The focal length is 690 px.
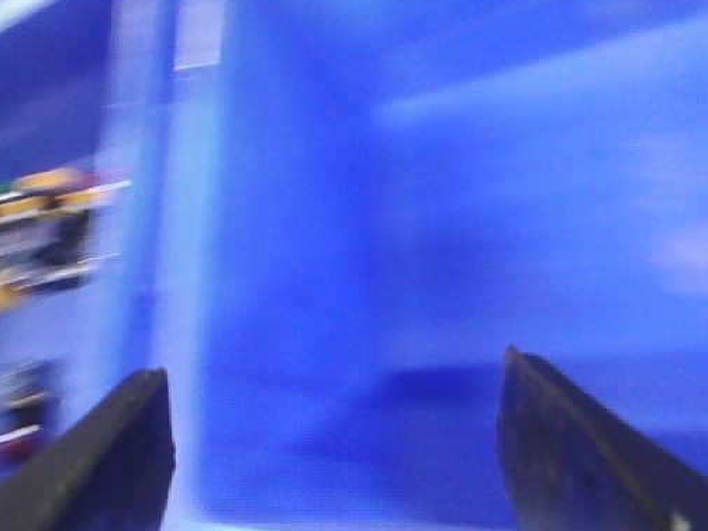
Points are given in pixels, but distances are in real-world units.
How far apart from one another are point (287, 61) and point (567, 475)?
0.293 m

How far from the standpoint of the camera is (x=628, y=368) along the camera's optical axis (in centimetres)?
33.9

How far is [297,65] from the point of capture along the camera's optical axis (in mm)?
353

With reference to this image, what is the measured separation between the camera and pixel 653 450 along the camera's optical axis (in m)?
0.087

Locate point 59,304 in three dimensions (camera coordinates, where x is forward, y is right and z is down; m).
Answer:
(0.530, -0.227, 0.030)

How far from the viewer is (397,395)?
387 millimetres

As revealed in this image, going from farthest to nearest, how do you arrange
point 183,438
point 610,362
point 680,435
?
point 610,362 → point 680,435 → point 183,438

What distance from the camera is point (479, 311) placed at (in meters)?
0.389

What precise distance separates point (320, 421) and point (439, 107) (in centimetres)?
21.3

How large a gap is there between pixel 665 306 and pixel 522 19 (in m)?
0.185

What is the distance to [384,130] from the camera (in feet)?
1.369

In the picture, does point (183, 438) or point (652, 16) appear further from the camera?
point (652, 16)

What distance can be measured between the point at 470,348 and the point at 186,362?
179 mm

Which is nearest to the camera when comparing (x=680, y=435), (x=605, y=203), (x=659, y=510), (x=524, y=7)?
(x=659, y=510)

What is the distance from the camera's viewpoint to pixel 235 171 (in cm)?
29.7

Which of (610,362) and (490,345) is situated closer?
(610,362)

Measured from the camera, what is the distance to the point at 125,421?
9.4 centimetres

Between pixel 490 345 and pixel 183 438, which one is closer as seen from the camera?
pixel 183 438

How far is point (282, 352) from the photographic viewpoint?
0.305 meters

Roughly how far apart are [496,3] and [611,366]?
0.733 feet

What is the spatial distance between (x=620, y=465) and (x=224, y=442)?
0.199 m

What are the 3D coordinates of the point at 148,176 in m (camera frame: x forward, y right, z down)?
(0.311, -0.094, -0.041)

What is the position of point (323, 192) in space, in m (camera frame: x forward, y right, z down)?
(0.357, -0.016, -0.038)
